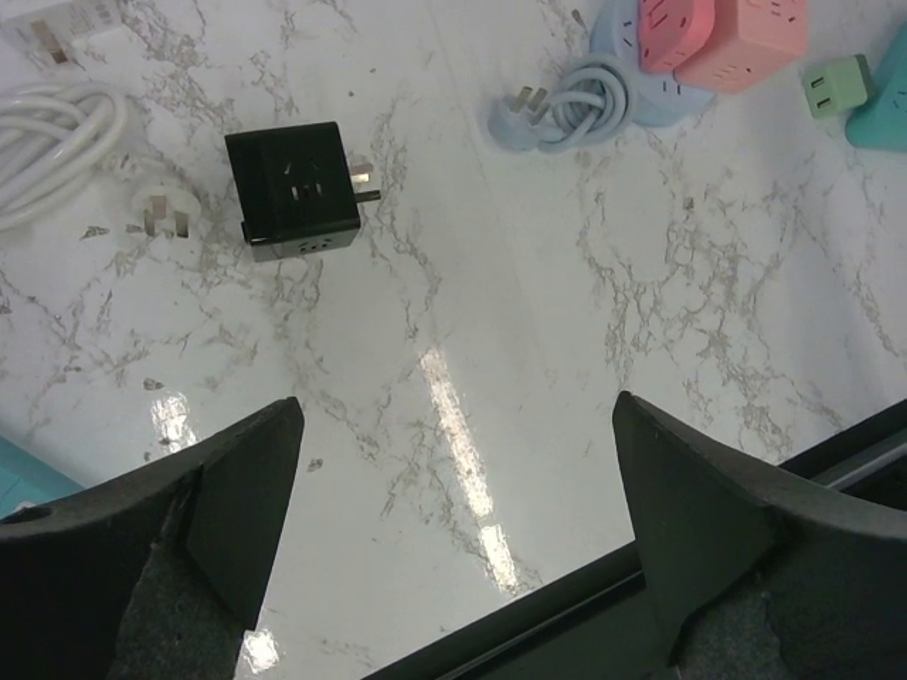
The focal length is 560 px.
Q1. Can you confirm the plug seen at (294, 177) lies to the right of the end effector?
A1. Nope.

Q2. What is the forward (approach-axis) distance from the jaw tips to the plug seen at (294, 177)?
A2. 17 centimeters.

Q3. Is the gripper to the left of the pink cube socket seen at (675, 27) in the image?
A3. Yep.

Q4. Ignoring left-right and up-down, how far ahead of the fingers along the tool axis is the pink cube socket seen at (675, 27)?
A4. 30 centimeters.

